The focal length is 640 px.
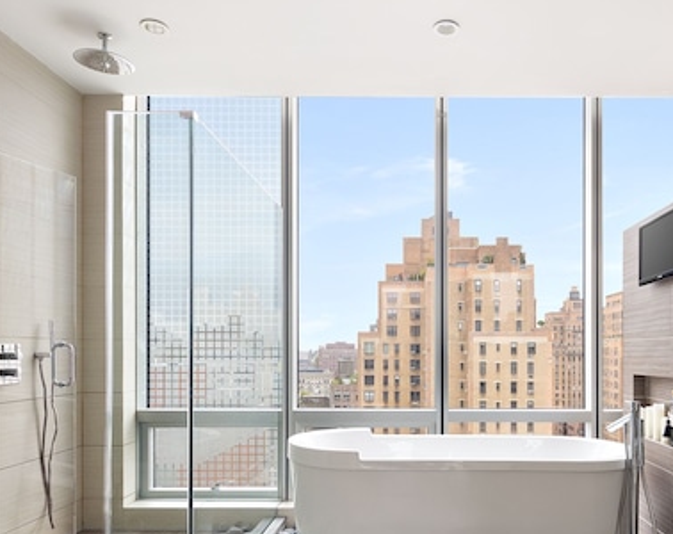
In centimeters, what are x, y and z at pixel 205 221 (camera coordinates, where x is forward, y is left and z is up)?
(267, 51, 17)

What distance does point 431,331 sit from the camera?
13.4ft

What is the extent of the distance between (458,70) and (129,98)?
2049 millimetres

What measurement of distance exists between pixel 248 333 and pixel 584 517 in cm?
181

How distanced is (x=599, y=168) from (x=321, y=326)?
2.05 metres

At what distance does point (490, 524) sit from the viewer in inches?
105

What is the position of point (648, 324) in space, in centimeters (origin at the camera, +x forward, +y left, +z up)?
(313, -160, -29)

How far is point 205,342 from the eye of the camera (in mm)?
2637

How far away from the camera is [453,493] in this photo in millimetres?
2701

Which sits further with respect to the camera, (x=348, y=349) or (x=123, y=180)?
(x=348, y=349)

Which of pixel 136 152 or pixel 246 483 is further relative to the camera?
pixel 246 483

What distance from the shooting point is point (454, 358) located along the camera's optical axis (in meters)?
4.04

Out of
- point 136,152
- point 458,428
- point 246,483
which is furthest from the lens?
point 458,428

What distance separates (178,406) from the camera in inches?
95.6

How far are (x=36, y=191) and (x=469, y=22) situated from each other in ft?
6.93

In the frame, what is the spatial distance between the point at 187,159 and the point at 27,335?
1.18m

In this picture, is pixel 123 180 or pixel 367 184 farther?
pixel 367 184

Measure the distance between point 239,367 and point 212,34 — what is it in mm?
1574

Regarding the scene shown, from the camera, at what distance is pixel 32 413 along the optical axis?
2.94 m

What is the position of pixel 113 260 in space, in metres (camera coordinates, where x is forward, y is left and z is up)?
(2.43, 0.79, 0.01)

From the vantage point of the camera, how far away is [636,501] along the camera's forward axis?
2709mm

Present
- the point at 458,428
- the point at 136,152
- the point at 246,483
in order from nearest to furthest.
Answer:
the point at 136,152 < the point at 246,483 < the point at 458,428

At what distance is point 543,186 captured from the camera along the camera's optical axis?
410 cm
